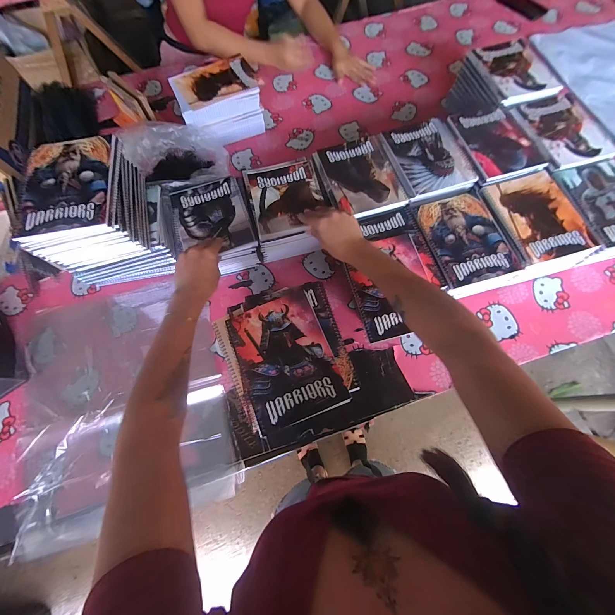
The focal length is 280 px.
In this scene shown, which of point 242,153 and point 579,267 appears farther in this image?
point 242,153

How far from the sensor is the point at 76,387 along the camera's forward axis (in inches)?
23.37

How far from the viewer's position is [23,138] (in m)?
0.81

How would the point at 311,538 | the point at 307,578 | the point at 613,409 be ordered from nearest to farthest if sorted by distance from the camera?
1. the point at 307,578
2. the point at 311,538
3. the point at 613,409

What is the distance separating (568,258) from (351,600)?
76.2cm

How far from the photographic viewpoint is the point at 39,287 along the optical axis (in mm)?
677

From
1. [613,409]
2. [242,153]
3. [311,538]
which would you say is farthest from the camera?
[613,409]

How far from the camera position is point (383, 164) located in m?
0.64

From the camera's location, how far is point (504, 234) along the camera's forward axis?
0.58 m

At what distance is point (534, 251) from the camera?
22.14 inches

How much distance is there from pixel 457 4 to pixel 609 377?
6.209 feet

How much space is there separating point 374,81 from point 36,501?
4.443 feet

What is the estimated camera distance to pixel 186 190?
63.7 cm

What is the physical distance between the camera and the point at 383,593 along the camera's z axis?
0.629 feet

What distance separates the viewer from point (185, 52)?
102.9cm

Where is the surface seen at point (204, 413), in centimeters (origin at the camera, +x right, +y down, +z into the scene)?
(-20.6, 21.3, 56.8)

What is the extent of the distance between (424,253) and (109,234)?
591 mm

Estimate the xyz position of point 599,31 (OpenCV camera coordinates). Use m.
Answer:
(0.933, -0.882, 0.905)

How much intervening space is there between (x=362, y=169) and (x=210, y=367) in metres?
0.55

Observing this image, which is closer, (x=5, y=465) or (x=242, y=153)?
(x=5, y=465)

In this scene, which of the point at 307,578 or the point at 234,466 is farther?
the point at 234,466

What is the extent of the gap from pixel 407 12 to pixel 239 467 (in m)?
1.57

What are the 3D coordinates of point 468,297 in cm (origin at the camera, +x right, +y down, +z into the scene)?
(36.4, -2.2, 64.0)
